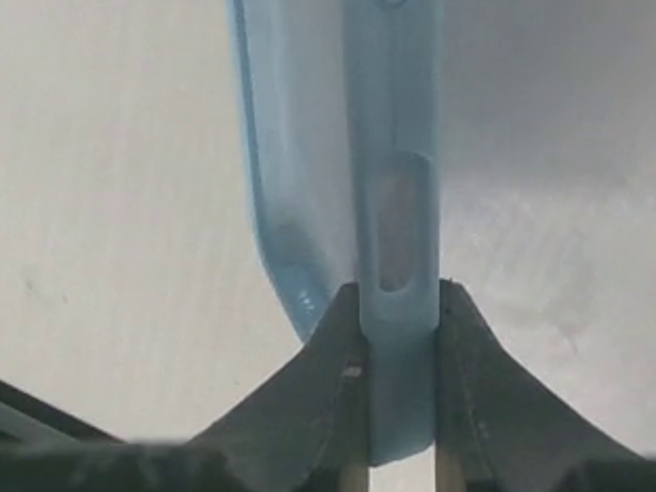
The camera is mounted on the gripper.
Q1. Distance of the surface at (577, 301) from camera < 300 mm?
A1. yes

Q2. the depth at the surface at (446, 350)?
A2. ~108 mm

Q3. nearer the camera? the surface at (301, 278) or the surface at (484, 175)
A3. the surface at (484, 175)

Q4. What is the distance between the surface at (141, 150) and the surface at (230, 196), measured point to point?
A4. ~23 mm

